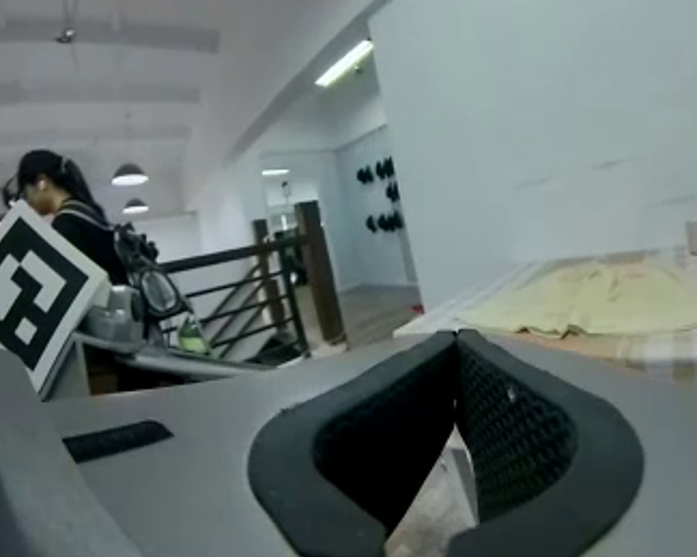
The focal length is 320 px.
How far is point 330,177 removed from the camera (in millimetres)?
5284

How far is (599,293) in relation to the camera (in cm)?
57.6

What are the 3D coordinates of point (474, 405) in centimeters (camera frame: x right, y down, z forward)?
(3.7, 4.3, 10.2)

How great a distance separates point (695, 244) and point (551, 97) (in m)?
0.645

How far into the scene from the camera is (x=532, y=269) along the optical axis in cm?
95.8

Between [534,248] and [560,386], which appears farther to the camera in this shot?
[534,248]

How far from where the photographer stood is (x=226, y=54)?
3.538 metres

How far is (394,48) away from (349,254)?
14.285 ft

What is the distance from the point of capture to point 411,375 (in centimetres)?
9.5

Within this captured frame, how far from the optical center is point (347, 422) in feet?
0.263

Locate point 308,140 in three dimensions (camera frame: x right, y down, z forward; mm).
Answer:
(-711, -2103, 4948)

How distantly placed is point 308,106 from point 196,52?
1795 millimetres

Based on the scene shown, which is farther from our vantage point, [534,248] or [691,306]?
[534,248]

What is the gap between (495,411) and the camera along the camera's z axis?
0.090 meters

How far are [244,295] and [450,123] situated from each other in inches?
121.45

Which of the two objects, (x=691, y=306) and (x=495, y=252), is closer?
(x=691, y=306)

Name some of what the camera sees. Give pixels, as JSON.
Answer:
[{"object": "person", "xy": [57, 192]}]

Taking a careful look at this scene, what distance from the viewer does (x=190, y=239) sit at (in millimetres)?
5837
